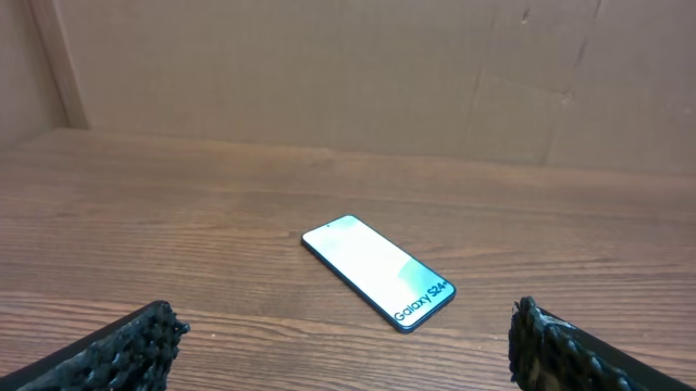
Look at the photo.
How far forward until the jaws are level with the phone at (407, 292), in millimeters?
181 millimeters

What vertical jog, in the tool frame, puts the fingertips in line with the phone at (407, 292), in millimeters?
down 150 millimeters

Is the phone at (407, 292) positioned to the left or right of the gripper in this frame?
right

